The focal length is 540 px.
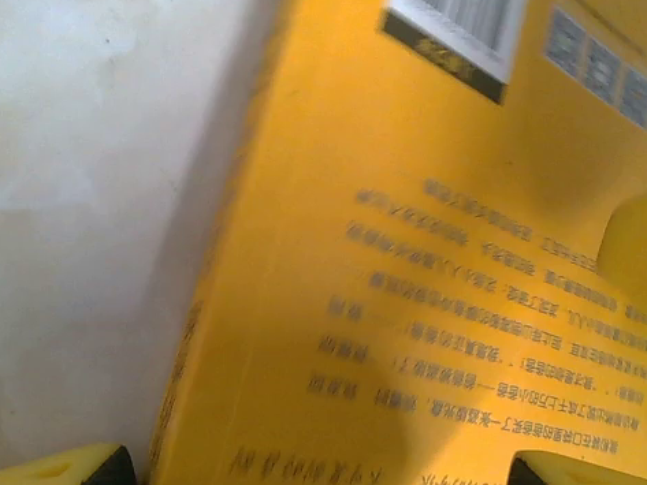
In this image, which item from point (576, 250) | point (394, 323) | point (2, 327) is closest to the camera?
point (2, 327)

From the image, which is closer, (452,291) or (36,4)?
(36,4)

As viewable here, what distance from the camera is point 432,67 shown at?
110 millimetres

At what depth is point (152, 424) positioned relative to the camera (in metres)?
0.09

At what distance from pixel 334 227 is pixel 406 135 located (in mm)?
24

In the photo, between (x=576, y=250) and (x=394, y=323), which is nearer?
(x=394, y=323)

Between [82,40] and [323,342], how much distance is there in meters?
0.07

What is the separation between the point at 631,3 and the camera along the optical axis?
143mm

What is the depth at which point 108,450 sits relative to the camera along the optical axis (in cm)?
8.5

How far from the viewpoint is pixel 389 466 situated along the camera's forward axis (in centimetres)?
10.4

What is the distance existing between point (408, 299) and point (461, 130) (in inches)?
1.47

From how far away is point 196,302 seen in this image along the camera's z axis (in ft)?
0.31

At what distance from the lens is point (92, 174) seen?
9.1 centimetres

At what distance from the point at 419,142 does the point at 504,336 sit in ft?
0.15

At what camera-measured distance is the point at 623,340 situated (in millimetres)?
142

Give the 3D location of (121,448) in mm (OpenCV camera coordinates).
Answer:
(-34, 35, 87)

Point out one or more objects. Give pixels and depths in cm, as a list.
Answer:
- barcode (467,2): 11.5 cm

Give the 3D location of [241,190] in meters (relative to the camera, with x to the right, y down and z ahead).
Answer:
(-0.014, -0.009, 0.090)
